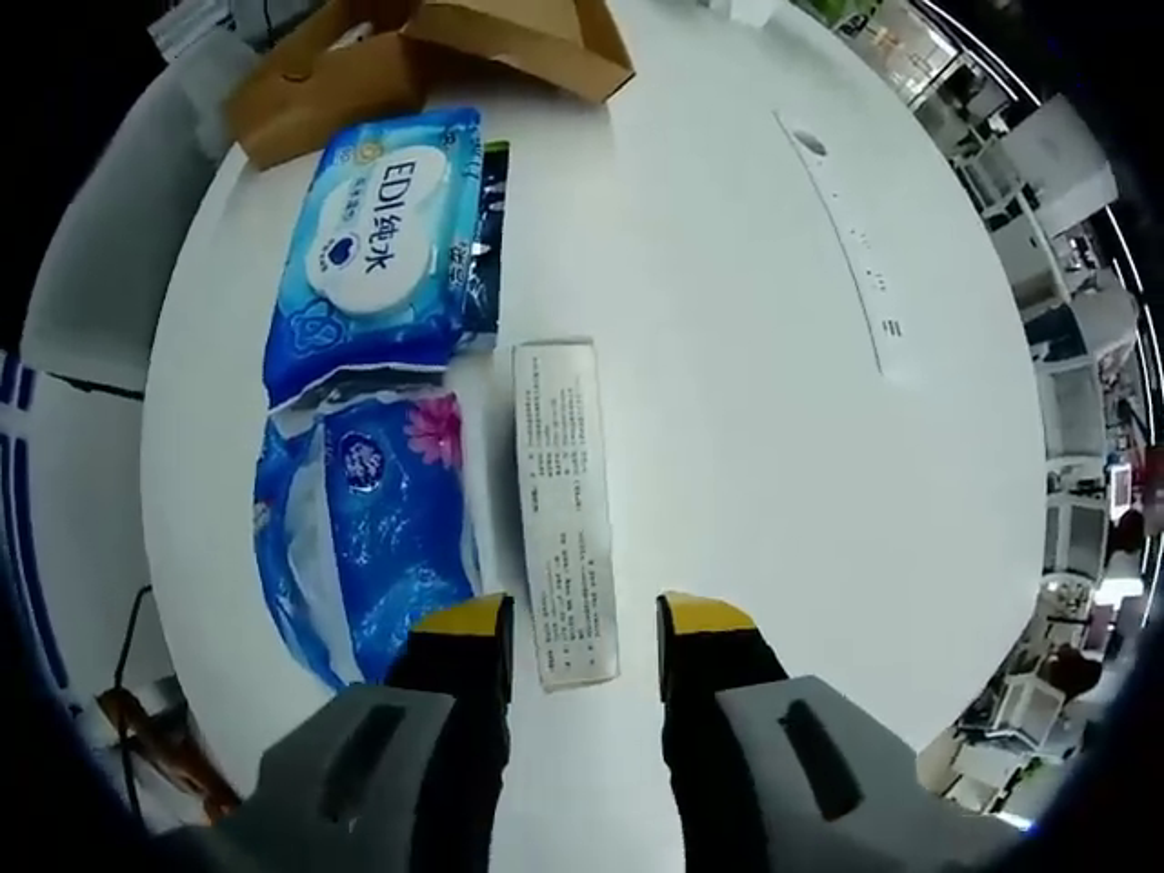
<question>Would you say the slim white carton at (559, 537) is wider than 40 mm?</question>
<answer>No.</answer>
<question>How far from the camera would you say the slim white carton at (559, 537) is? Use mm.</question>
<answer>Looking through the camera, the slim white carton at (559, 537) is about 115 mm away.</answer>
